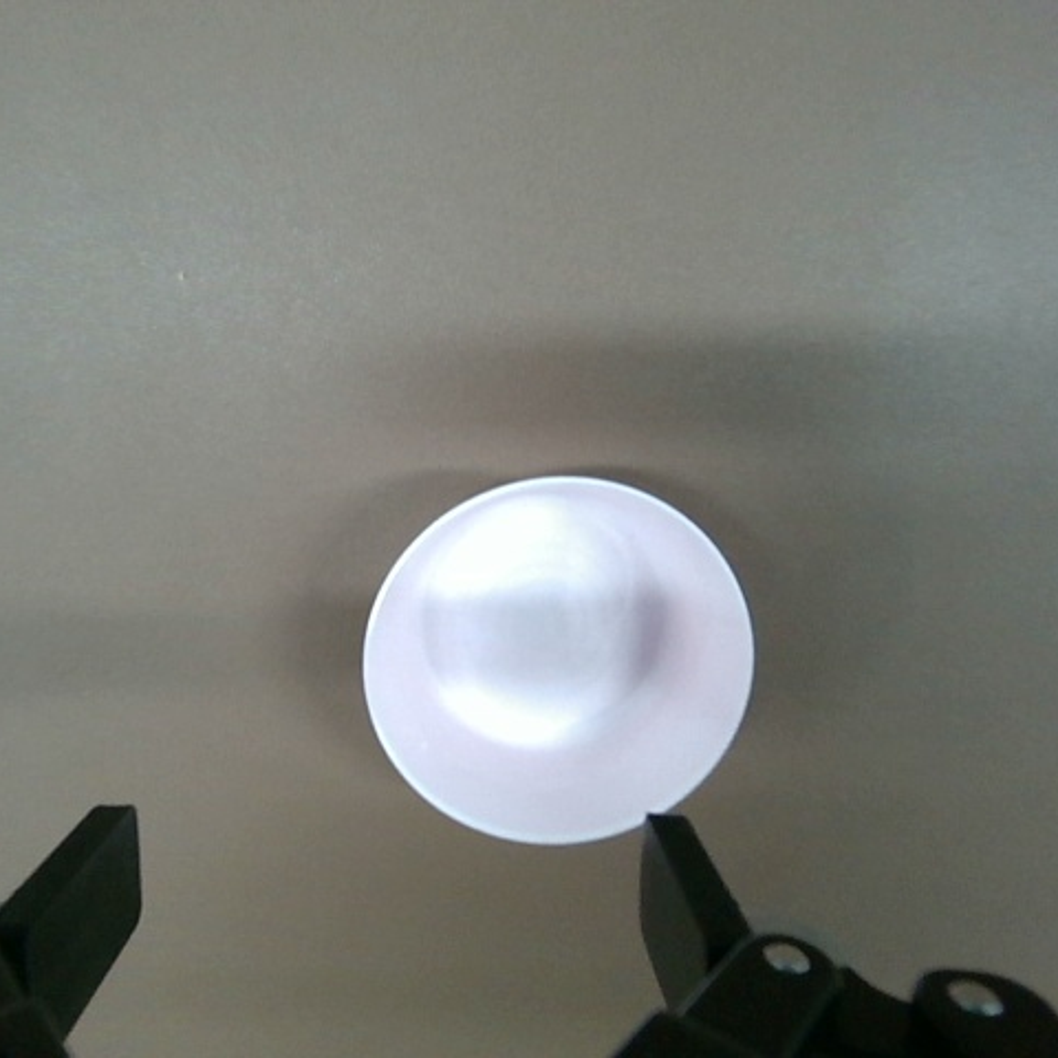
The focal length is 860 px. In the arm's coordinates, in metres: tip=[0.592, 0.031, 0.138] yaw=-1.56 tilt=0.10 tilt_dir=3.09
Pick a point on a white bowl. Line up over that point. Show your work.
White bowl: pixel (558, 638)
Where the gripper would land: (417, 648)
Gap right in the image ≈ 0.049 m
Gap up in the image ≈ 0.000 m
Image right, in the arm's axes = (cos(yaw), sin(yaw)) = (cos(-1.56), sin(-1.56)) = (0.011, -1.000)
Image up, in the arm's axes = (-sin(yaw), cos(yaw)) = (1.000, 0.011)
Move = gap right × image right + gap up × image up = 0.049 × (0.011, -1.000) + 0.000 × (1.000, 0.011) = (0.001, -0.049) m
Goal = tip + move = (0.592, 0.031) + (0.001, -0.049) = (0.593, -0.018) m
Length of the move = √(0.001² + (-0.049)²) = 0.049 m
Lined up to begin with (within 0.02 m)? 0.049 ≥ 0.02, so no
